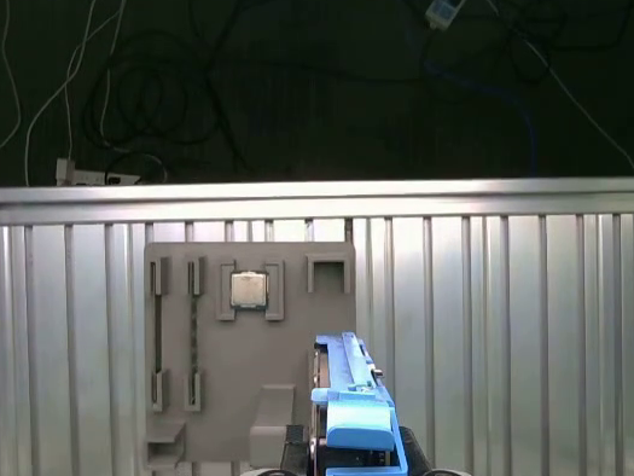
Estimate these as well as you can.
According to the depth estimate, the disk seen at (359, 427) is 0.12 m from the camera.
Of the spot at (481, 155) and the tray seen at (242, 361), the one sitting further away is the spot at (481, 155).
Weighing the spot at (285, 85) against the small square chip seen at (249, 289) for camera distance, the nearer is the small square chip seen at (249, 289).
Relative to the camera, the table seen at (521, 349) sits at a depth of 0.48 m.
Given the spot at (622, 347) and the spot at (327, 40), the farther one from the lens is the spot at (327, 40).
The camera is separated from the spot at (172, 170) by 1.30 m.
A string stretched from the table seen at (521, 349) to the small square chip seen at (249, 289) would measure 0.28 m.
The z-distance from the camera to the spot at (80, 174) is 1.28 m.
